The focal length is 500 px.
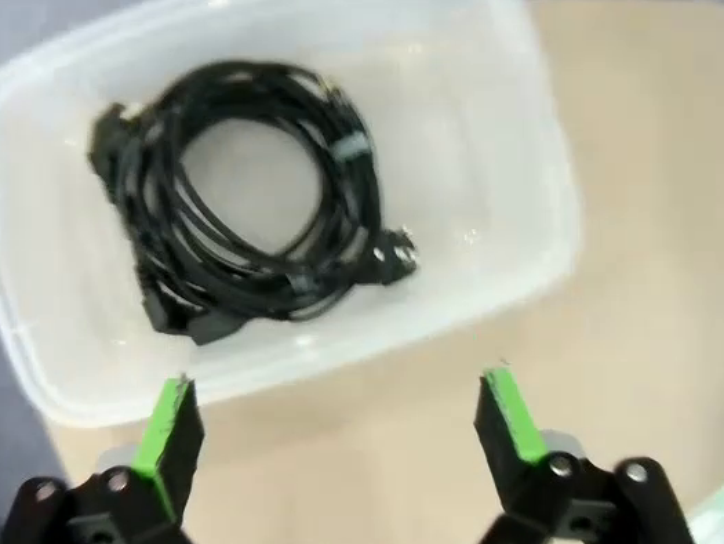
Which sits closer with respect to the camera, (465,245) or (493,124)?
(493,124)

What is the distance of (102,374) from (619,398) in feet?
1.442

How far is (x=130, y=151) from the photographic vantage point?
28.2 cm

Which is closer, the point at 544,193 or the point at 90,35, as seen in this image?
the point at 90,35

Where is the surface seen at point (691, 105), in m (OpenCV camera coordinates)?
(0.340, -0.167, 0.414)

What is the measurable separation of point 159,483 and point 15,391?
4.654ft

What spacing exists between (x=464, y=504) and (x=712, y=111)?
0.469 meters

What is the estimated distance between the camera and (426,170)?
14.40 inches

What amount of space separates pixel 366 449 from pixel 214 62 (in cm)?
30.6

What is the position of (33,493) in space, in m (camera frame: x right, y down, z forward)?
(-0.068, 0.047, 0.081)

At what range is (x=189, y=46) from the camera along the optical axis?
27.1 centimetres

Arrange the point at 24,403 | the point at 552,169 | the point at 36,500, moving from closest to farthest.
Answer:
the point at 36,500 → the point at 552,169 → the point at 24,403

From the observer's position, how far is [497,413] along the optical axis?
0.403 feet

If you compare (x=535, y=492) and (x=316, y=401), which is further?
(x=316, y=401)

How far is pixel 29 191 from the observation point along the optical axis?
0.270 metres

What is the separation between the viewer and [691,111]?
1.360 feet

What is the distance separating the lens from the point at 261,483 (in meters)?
0.368

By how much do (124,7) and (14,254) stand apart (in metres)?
1.214

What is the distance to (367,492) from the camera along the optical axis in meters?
0.385

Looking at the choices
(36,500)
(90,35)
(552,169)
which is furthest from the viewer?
(552,169)

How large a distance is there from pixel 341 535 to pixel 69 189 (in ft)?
1.145

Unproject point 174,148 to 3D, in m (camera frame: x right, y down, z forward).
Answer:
(-0.115, -0.076, 0.287)

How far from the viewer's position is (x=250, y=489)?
0.366 metres
